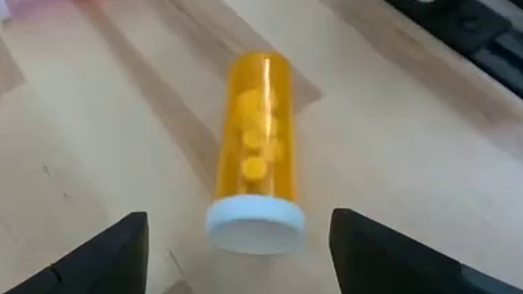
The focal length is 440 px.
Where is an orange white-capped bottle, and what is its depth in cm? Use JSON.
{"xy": [255, 216], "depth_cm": 11.5}
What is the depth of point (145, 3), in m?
0.19
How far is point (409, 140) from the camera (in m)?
0.15
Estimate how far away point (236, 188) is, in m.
0.12
